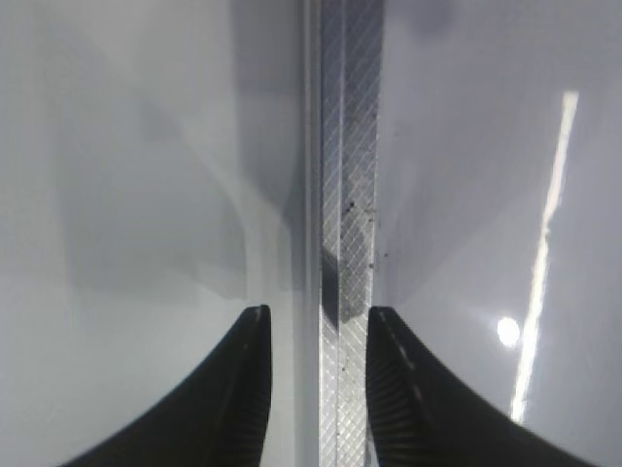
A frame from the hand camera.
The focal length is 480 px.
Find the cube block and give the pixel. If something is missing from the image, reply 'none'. none
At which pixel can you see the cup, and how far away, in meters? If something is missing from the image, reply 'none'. none
Along the viewing direction, how far away is the point at x=17, y=109? I need it in meters. Reply in plain English. That's 0.11 m.
Locate the patterned metal frame rail and estimate the distance from the camera (meters). If something is missing from the image, reply 'none'. x=346, y=195, 0.13 m
